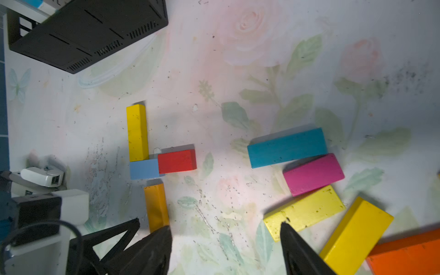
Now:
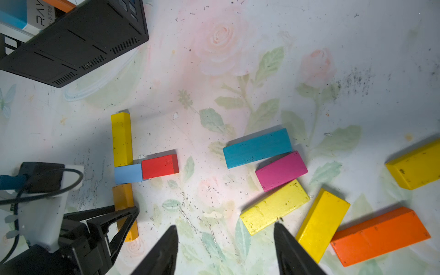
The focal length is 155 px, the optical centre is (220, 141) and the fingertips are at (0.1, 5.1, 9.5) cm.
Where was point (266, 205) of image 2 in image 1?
[294, 210]
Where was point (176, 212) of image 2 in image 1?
[192, 209]
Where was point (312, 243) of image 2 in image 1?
[344, 257]
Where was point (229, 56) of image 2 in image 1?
[258, 45]
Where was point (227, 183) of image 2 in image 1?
[249, 184]
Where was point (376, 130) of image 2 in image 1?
[429, 135]
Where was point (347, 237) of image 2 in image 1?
[387, 254]
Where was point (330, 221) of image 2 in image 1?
[368, 233]
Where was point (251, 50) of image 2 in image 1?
[283, 38]
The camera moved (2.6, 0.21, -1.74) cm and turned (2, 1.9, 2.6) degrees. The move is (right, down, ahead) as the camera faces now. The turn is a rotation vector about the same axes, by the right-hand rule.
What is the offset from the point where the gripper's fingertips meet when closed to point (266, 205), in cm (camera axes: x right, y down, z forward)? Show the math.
Same point in image 1: (294, 210)
Lens distortion: small
Without the rotation = (294, 210) rotated by (-2, -1.9, -2.6) degrees = (292, 212)
Shift in x = 292 - 266 = 26 px
Pixels from centre = 292 - 220 = 72 px
Depth = (focal length * move right - pixels from centre * move ahead) / shift = (155 * 2.6 - 72 * (-1.74)) / 26 = (403 - (-125.28)) / 26 = 528.28 / 26 = 20.3 cm
Right of the camera: about 6.0 cm
Down from the camera: about 7.8 cm
Offset = (right, down, depth) - fingertips = (6.0, 7.8, 20.3) - (0.1, 5.1, 9.5) = (5.9, 2.7, 10.8) cm
Would the fingertips close on that exact spot? no
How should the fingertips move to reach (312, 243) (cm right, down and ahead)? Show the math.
Same point in image 1: (344, 257)
Lens distortion: small
Without the rotation = (344, 257) rotated by (-2, -1.9, -2.6) degrees = (344, 257)
Shift in x = 344 - 312 = 32 px
Pixels from centre = 344 - 220 = 124 px
Depth = (focal length * move right - pixels from centre * move ahead) / shift = (155 * 2.6 - 124 * (-1.74)) / 32 = (403 - (-215.76)) / 32 = 618.76 / 32 = 19.3 cm
Right of the camera: about 11.4 cm
Down from the camera: about 12.0 cm
Offset = (right, down, depth) - fingertips = (11.4, 12.0, 19.3) - (0.1, 5.1, 9.5) = (11.3, 6.9, 9.8) cm
Would the fingertips close on that exact spot? no
